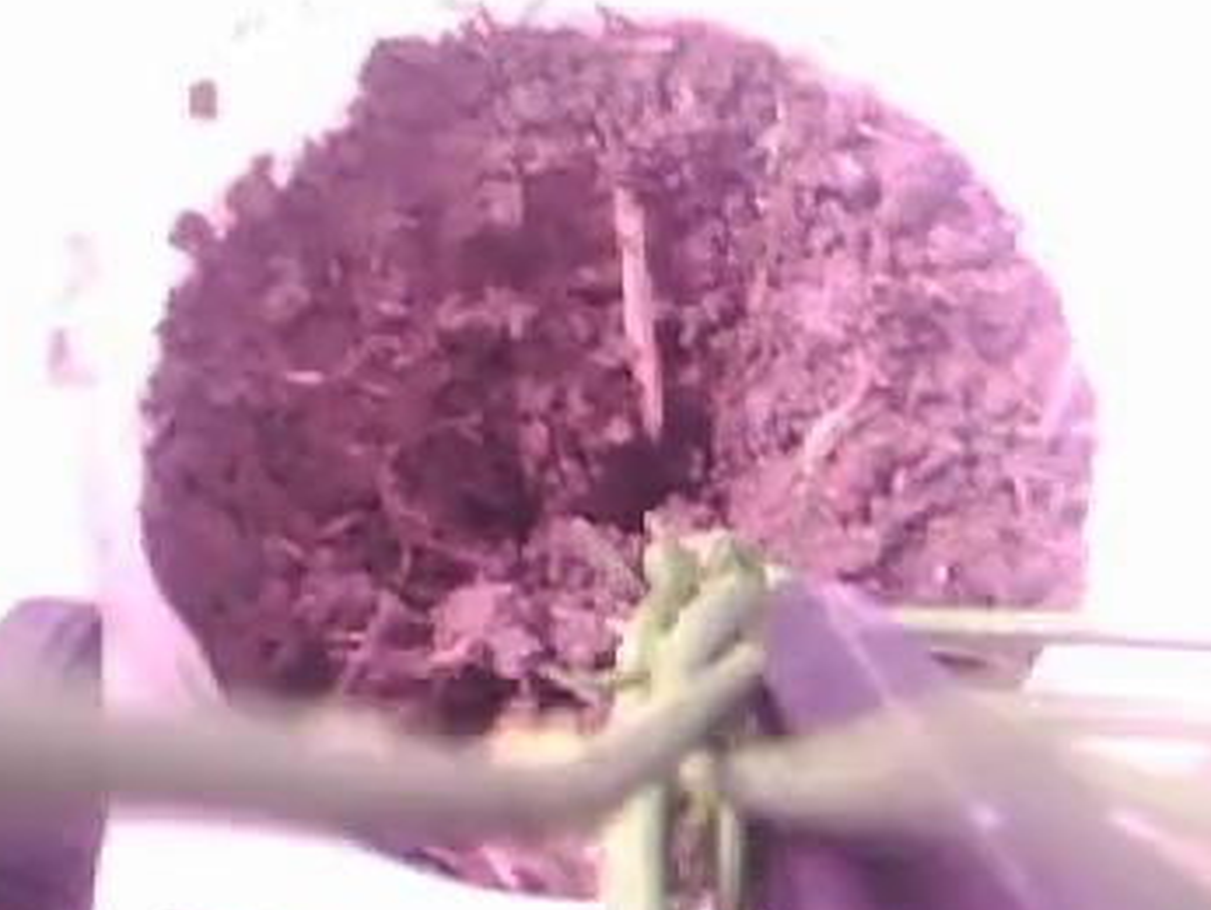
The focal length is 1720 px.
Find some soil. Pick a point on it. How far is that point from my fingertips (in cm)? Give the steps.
Where the fingertips would meet: pixel (441, 730), depth: about 12.0 cm
Soil: pixel (404, 404), depth: about 17.7 cm
Ahead = object depth - fingertip depth = 17.7 - 12.0 = 5.7 cm
Right of the fingertips: about -0.4 cm
Down from the fingertips: about -1.8 cm
Distance = sqrt(ahead^2 + right^2 + down^2) = sqrt(5.7^2 + (-0.4)^2 + (-1.8)^2) = 6.0 cm
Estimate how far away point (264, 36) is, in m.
0.17
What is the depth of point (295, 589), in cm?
16.9
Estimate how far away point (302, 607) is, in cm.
16.8
